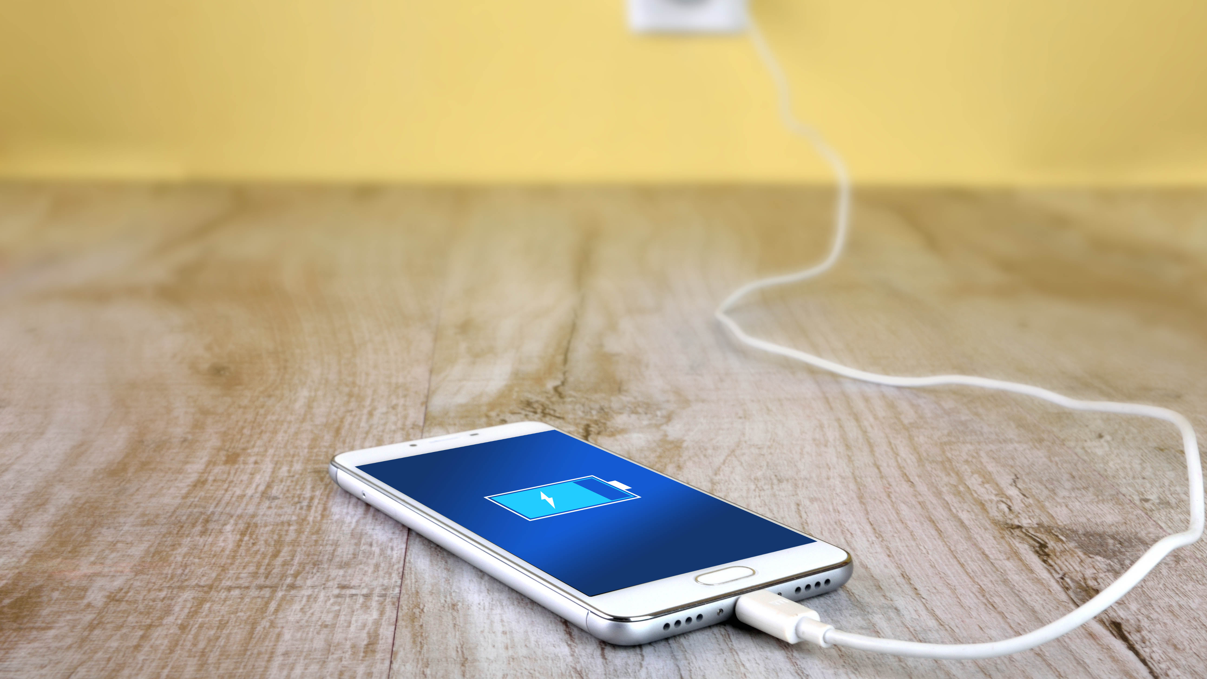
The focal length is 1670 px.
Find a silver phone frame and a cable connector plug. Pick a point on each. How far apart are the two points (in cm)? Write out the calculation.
Silver phone frame: at (571, 601), depth ≈ 39.6 cm
Cable connector plug: at (782, 618), depth ≈ 39.1 cm
Gap in the image plane ≈ 5.0 cm
Depth gap = 39.6 - 39.1 = 0.5 cm
Total distance = sqrt(gap in the image plane^2 + depth gap^2) = sqrt(5.0^2 + 0.5^2) = 5.0 cm
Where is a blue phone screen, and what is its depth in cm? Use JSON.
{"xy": [580, 511], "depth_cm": 44.7}
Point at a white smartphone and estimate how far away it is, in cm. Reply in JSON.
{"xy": [587, 530], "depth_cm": 43.3}
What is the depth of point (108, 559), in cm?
43.4
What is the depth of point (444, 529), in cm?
43.7
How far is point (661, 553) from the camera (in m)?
0.42
